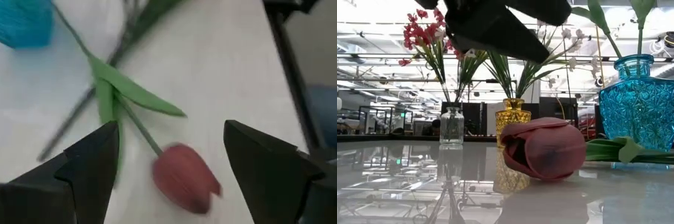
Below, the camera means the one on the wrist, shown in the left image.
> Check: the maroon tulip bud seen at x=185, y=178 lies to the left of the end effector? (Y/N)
N
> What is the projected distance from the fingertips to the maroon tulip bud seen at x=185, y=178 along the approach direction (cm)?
2.1 cm
